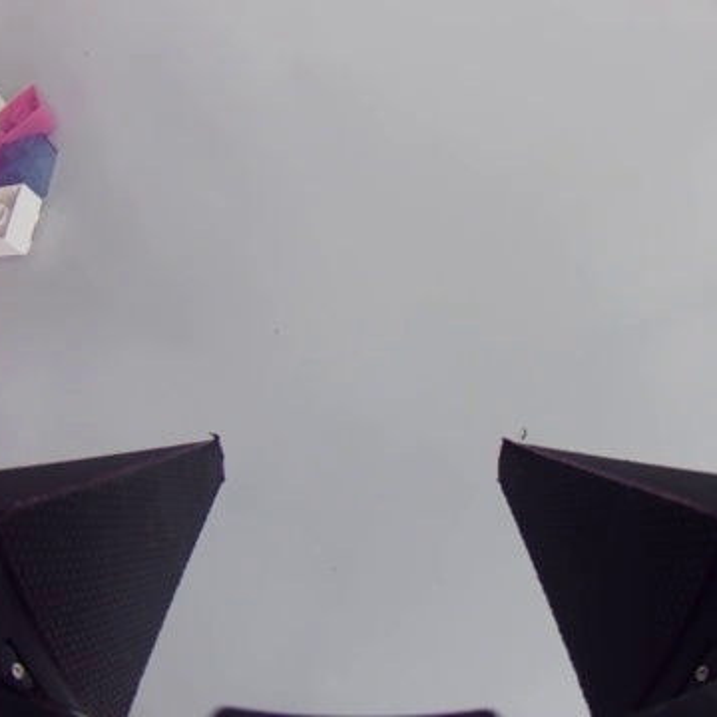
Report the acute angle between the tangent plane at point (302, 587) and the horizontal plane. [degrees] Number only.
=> 0
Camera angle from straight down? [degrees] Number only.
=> 10
